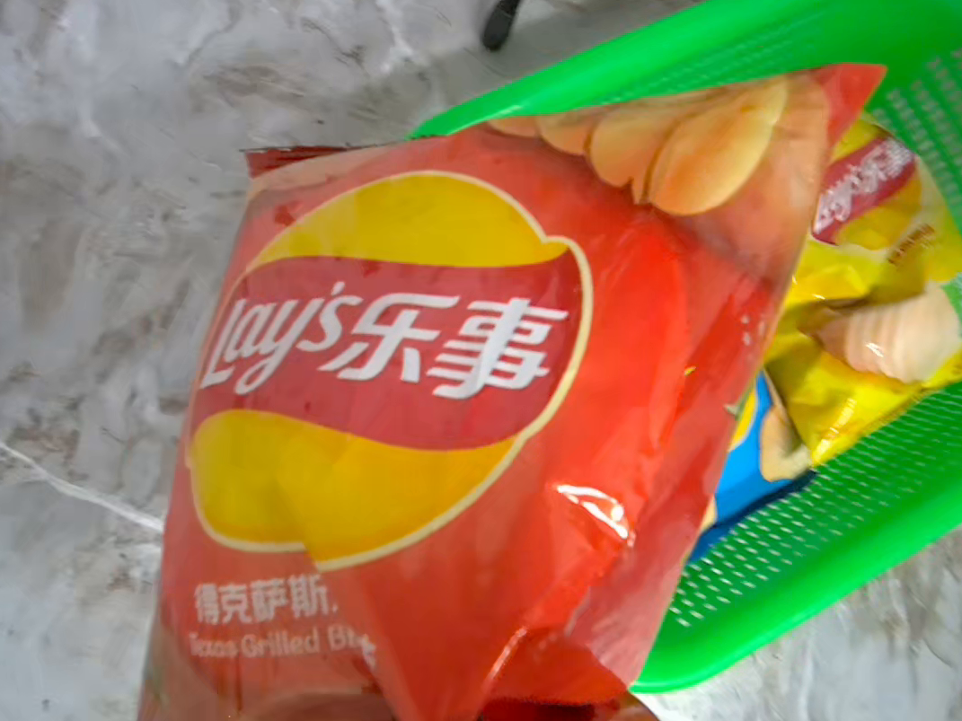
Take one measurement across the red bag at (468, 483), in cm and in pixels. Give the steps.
Physical span: about 9.0 cm
Opposite edges: (183, 439), (702, 520)
Span in the image = sqrt((702 - 183)^2 + (520 - 439)^2) = 525 px
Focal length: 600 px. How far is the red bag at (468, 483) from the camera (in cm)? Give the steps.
Distance = focal length * physical span / span in the image = 600 * 9.0 / 525 = 10.3 cm
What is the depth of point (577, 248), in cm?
10.2
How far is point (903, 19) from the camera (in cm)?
34.1
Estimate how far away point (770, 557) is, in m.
0.293
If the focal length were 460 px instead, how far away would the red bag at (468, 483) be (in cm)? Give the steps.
Distance = focal length * physical span / span in the image = 460 * 9.0 / 525 = 7.9 cm
